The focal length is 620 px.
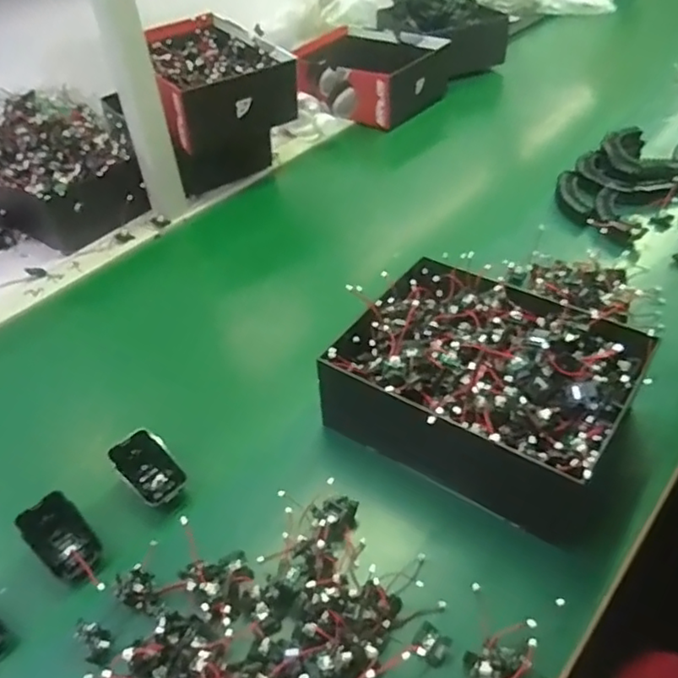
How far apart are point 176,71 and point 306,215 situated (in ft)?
1.004

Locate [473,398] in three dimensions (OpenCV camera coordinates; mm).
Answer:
(106, 48, 490)

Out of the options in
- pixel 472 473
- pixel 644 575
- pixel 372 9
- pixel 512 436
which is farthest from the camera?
pixel 372 9

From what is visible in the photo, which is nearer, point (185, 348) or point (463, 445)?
point (463, 445)

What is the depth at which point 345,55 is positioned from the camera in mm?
1240

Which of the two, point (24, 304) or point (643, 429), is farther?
point (24, 304)

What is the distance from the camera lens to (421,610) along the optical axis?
44.5cm

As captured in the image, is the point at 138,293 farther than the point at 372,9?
No

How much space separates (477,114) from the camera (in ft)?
4.085

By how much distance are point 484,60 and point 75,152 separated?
0.799m

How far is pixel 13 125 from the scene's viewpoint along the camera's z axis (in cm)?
87.1

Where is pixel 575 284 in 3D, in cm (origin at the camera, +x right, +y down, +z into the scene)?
(25.5, -5.8, 68.2)

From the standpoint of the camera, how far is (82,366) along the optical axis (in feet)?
2.411

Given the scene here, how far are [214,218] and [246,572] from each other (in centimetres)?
54.9

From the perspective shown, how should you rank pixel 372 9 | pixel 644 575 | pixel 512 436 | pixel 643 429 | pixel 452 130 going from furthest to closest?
pixel 372 9, pixel 452 130, pixel 644 575, pixel 643 429, pixel 512 436

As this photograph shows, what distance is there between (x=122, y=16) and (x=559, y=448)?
0.678m

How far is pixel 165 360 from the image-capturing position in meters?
0.790

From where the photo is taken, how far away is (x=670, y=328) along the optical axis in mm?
661

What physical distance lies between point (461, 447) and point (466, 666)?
246mm

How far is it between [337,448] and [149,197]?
1.679 ft

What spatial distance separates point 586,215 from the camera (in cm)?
80.3

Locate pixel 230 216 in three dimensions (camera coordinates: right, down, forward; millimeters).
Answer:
(-155, -173, 881)

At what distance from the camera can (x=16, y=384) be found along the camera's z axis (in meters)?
0.690
